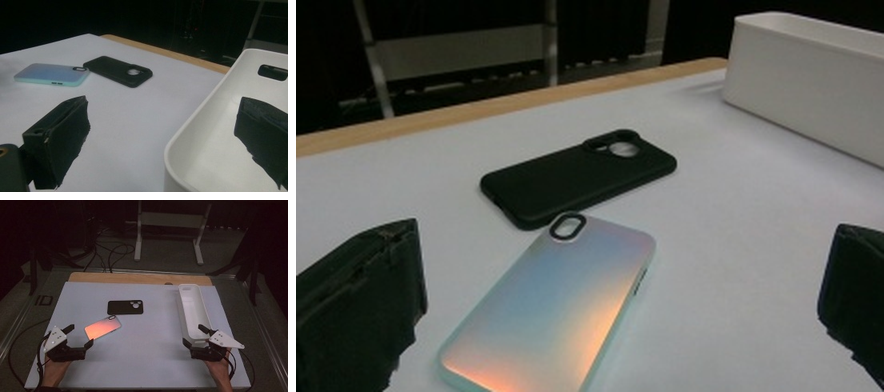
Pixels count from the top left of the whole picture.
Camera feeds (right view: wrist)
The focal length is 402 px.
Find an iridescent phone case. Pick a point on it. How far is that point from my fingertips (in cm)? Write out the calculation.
Where the fingertips would meet: pixel (621, 245), depth ≈ 11.2 cm
Iridescent phone case: pixel (554, 320), depth ≈ 22.1 cm
Forward = object depth − fingertip depth = 22.1 − 11.2 = 10.9 cm
Right of the fingertips ≈ -2.7 cm
Down from the fingertips ≈ 4.8 cm
Total distance = √(forward² + right² + down²) = √(10.9² + (-2.7)² + 4.8²) = 12.2 cm
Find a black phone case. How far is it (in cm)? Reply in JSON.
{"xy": [581, 174], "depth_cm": 33.3}
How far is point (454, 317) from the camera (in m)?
0.225
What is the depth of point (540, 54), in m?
1.840
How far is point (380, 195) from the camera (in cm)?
31.3
